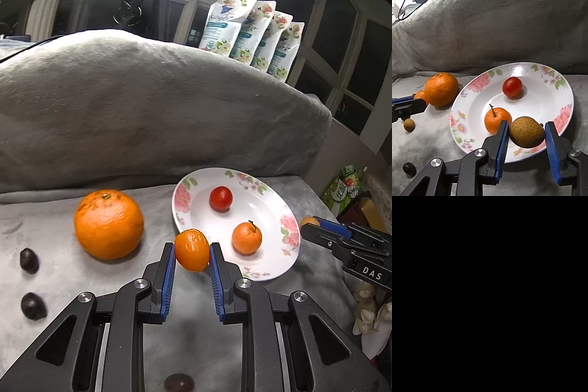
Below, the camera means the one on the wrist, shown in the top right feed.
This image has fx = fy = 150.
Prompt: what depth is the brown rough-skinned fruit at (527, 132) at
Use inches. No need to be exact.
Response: Approximately 4 in

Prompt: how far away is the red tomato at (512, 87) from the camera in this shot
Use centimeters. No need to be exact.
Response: Approximately 22 cm

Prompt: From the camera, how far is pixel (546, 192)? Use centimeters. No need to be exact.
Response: Approximately 12 cm

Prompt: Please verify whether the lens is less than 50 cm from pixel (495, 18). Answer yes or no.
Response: Yes

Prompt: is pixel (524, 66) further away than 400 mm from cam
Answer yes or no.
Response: No

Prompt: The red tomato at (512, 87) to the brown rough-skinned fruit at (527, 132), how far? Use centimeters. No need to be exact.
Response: Approximately 13 cm

